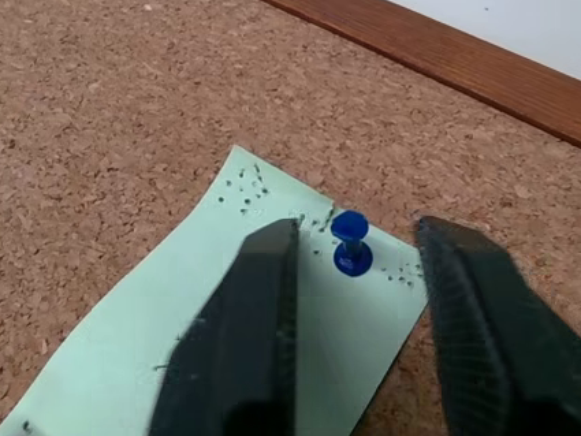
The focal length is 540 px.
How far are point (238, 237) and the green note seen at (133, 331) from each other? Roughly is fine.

3 cm.

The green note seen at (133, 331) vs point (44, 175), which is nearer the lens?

The green note seen at (133, 331).

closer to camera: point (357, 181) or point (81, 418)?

Point (81, 418).

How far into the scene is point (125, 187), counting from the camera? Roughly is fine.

12 cm.

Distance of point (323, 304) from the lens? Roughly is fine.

10 cm.

